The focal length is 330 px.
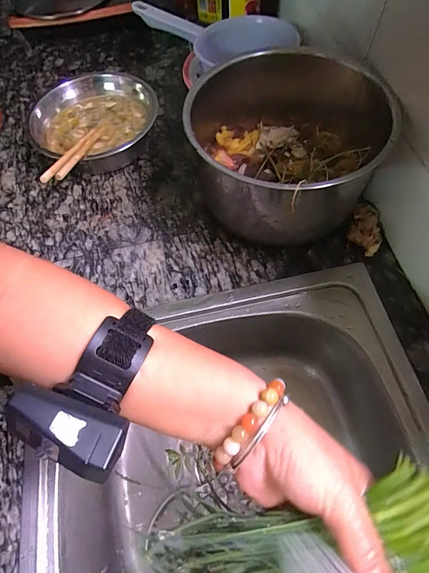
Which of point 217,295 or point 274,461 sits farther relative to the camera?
point 217,295

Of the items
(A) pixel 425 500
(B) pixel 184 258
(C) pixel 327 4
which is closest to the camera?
(A) pixel 425 500

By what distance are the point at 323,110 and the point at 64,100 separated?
400 mm

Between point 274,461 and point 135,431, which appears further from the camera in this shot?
point 135,431

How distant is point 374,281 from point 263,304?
0.470 ft

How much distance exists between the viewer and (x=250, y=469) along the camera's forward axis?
0.674ft

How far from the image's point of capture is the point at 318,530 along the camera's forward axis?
0.198 meters

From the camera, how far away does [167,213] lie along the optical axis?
0.484 metres

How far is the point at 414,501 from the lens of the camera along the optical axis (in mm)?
183

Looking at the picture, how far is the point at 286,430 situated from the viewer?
0.199m

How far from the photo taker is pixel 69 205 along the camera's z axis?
499 mm

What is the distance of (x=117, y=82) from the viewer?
0.537 metres

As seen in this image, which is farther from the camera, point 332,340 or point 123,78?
point 123,78

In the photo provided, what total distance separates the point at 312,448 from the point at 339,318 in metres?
0.232

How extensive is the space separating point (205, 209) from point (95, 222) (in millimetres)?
160

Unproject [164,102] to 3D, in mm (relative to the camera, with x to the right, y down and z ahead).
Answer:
(-89, -325, 590)

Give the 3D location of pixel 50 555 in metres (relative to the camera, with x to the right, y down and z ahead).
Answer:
(-0.152, 0.249, 0.310)

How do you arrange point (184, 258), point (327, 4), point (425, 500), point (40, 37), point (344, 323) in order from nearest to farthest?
1. point (425, 500)
2. point (344, 323)
3. point (184, 258)
4. point (327, 4)
5. point (40, 37)

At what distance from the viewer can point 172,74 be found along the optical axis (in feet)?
1.997

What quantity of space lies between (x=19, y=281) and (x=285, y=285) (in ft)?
0.964

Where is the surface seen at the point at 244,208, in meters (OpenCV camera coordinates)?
(0.041, -0.105, 0.451)

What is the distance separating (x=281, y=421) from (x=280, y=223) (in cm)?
28.8

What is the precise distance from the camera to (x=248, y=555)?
0.710ft
